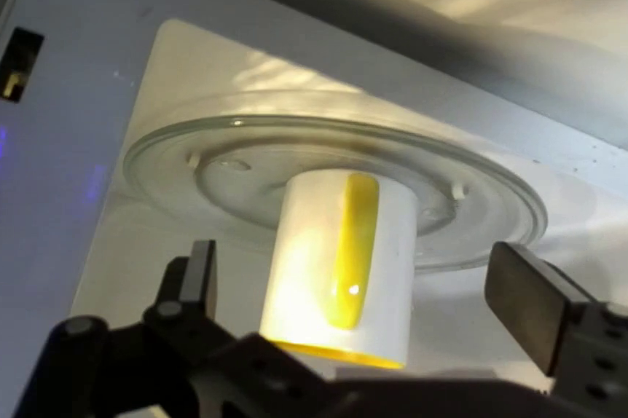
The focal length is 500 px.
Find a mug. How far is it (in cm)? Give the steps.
Location: (310, 263)
Edges: (330, 358), (363, 172)
Apparent span = sqrt((363 - 330)^2 + (358 - 172)^2) = 189 px
True span: about 10.2 cm
Depth = focal length * true span / apparent span = 500 * 10.2 / 189 = 27.0 cm
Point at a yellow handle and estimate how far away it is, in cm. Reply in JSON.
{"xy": [358, 247], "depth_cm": 26.3}
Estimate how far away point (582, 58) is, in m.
0.236
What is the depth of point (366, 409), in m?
0.078
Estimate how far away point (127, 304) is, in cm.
42.8
